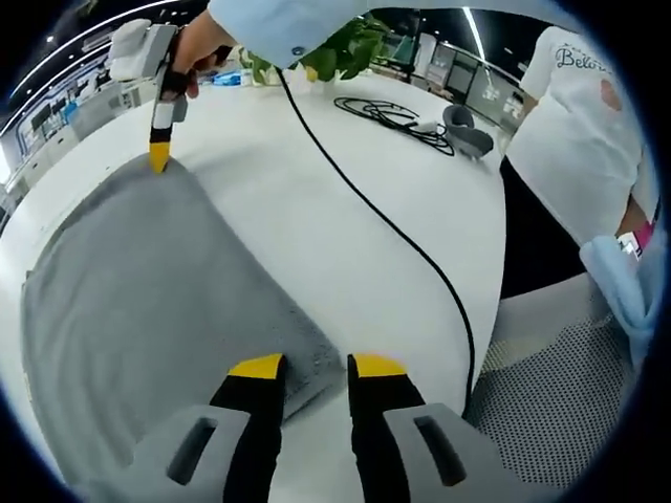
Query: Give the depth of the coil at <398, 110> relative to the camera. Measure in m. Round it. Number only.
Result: 0.52
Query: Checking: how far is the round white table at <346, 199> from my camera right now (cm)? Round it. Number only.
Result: 23
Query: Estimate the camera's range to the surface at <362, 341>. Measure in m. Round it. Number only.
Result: 0.15
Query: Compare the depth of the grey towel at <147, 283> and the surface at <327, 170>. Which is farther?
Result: surface at <327, 170>
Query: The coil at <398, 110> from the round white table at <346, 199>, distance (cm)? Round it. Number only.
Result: 49
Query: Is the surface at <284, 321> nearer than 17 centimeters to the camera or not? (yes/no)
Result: Yes
